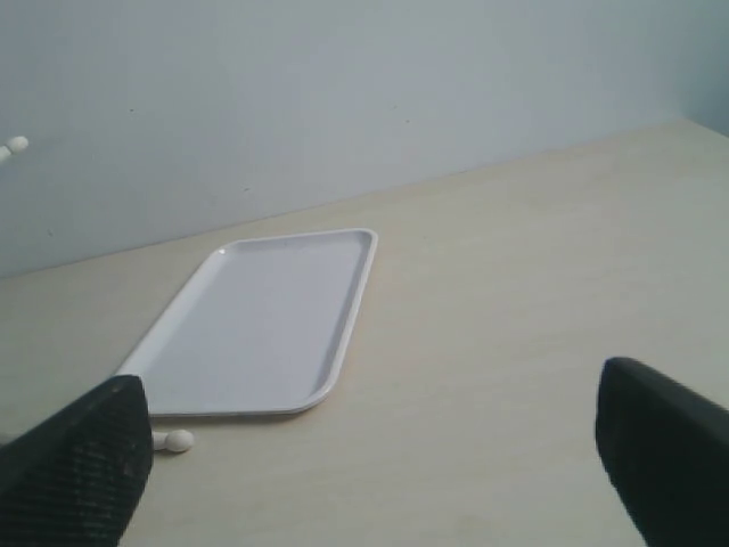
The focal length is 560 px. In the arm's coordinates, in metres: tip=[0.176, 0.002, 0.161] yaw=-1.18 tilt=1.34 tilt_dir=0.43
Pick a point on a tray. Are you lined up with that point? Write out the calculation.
Tray: pixel (252, 339)
Spot straight below the gripper: below the image
Gap right in the image ≈ -0.134 m
Gap up in the image ≈ 0.282 m
Image right, in the arm's axes = (cos(yaw), sin(yaw)) = (cos(-1.18), sin(-1.18)) = (0.381, -0.925)
Image up, in the arm's axes = (-sin(yaw), cos(yaw)) = (0.925, 0.381)
Move = gap right · image right + gap up · image up = -0.134 · (0.381, -0.925) + 0.282 · (0.925, 0.381) = (0.210, 0.231) m
Target = tip + move = (0.176, 0.002) + (0.210, 0.231) = (0.386, 0.233) m
Length of the move = √(0.210² + 0.231²) = 0.312 m
Lined up (within 0.02 m)? 0.312 ≥ 0.02, so no
